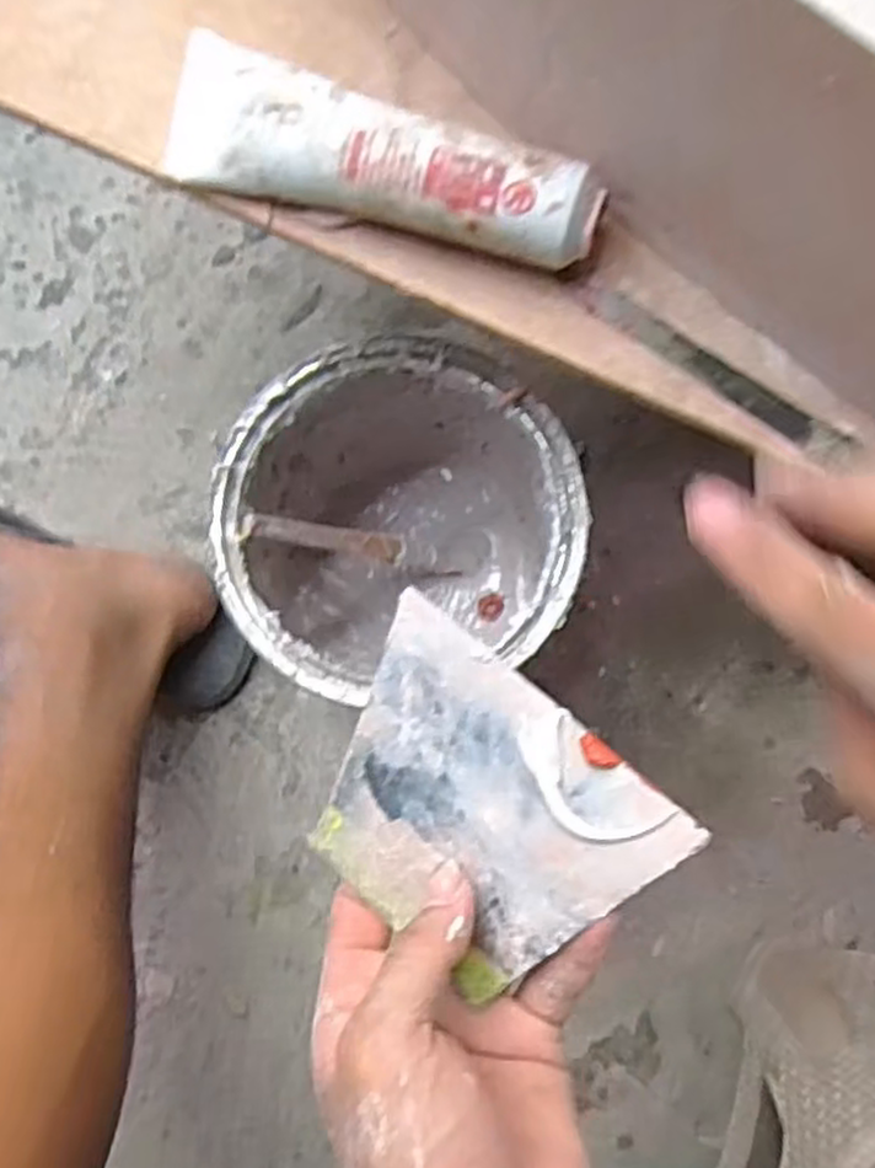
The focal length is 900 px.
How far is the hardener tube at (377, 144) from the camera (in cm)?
33.0
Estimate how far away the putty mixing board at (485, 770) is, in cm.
28.9
